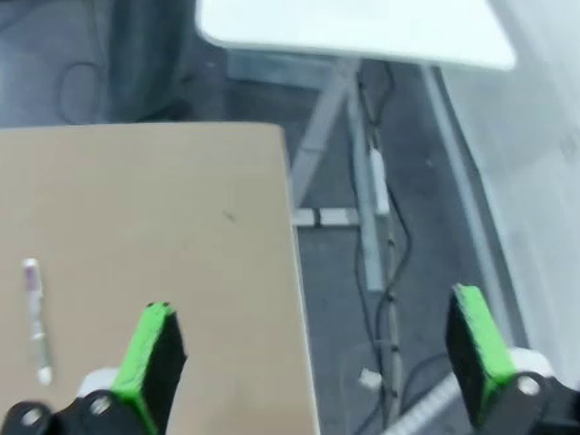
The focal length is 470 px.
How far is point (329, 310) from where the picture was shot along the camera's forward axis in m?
1.456

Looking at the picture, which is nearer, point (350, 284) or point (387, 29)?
point (387, 29)

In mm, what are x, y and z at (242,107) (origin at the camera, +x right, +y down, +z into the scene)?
(-182, -415, 1758)

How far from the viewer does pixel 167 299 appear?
50.3 centimetres

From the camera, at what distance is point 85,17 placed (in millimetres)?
1784

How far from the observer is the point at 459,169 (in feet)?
5.729

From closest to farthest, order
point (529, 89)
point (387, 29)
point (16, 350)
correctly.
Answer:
1. point (16, 350)
2. point (387, 29)
3. point (529, 89)

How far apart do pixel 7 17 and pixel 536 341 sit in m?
2.471

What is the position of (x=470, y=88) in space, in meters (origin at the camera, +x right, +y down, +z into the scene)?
(0.719, -0.511, 1.742)

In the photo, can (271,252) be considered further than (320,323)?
No

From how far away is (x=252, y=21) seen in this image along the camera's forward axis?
2.360 ft

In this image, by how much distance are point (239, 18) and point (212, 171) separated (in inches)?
11.65

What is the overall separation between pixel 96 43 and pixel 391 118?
124.2 centimetres

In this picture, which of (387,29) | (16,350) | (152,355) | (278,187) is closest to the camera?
(152,355)

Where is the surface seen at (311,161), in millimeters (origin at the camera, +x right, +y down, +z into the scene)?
(53, -140, 1173)

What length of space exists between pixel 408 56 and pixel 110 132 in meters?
0.503

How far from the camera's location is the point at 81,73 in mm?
1660

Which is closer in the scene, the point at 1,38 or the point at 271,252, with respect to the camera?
the point at 271,252

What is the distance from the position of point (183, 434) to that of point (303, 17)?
0.651 meters

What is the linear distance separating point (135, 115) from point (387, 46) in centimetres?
89.1

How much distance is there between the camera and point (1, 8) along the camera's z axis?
1.734 metres

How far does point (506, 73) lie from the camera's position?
4.992 feet

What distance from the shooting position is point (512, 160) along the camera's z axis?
1511mm
